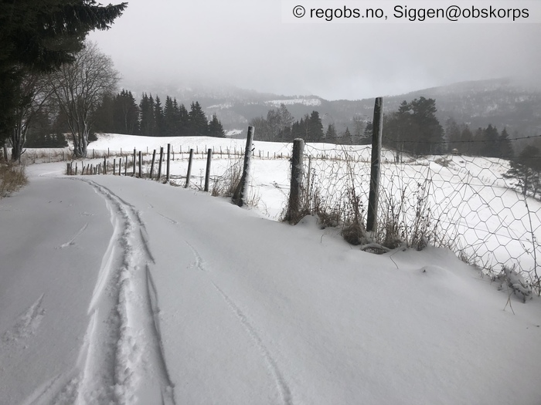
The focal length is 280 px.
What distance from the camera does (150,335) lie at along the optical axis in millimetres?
1659

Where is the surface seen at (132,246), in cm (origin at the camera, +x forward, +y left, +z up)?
(310, 153, -49)

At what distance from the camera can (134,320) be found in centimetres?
179

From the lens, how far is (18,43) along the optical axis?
5.94m

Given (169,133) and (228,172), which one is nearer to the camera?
(228,172)

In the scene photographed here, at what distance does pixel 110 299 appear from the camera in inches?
79.1

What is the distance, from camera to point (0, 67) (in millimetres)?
5559

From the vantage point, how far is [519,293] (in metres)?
2.15

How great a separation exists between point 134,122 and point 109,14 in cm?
7359

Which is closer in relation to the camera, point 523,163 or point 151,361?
point 151,361

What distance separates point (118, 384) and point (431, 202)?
1441cm

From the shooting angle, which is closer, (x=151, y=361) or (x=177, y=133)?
(x=151, y=361)

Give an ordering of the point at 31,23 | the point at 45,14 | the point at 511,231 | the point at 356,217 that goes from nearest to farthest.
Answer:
the point at 356,217 → the point at 31,23 → the point at 45,14 → the point at 511,231

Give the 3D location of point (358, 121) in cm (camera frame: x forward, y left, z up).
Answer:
(5144, -1612, 1491)

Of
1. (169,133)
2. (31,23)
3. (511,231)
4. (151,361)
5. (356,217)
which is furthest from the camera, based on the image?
(169,133)

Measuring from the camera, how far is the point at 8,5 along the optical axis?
15.8 ft

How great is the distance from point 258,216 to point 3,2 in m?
5.92

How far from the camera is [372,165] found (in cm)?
341

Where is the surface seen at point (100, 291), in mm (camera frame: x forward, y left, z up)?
(2115, 1282, -672)

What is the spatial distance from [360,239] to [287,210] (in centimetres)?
124

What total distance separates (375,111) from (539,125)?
60.5 meters

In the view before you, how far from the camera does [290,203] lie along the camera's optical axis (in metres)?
4.07

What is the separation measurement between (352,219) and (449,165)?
2.51m
